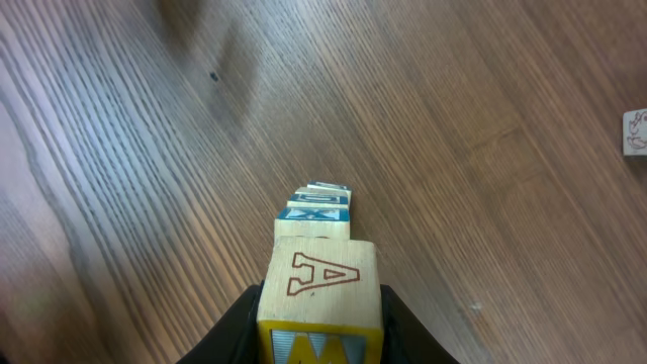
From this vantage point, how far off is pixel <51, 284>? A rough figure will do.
27 centimeters

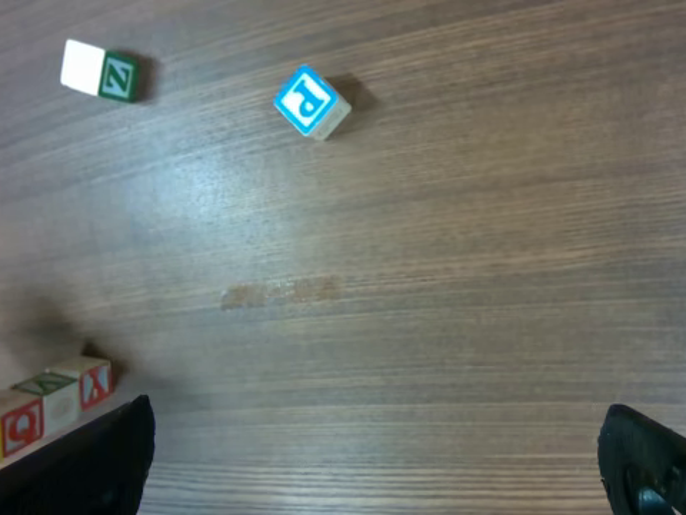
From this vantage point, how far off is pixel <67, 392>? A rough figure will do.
34 centimeters

